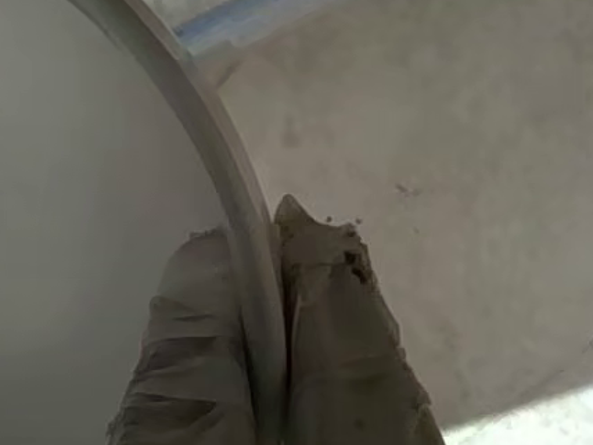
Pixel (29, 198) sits 5.8in from the camera.
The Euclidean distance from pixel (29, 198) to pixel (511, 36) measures 21.4in.
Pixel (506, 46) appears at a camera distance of 25.4in.
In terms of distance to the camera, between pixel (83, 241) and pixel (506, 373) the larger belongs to pixel (506, 373).
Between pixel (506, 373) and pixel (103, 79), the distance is 24.5in.
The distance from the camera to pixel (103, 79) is 5.2in.
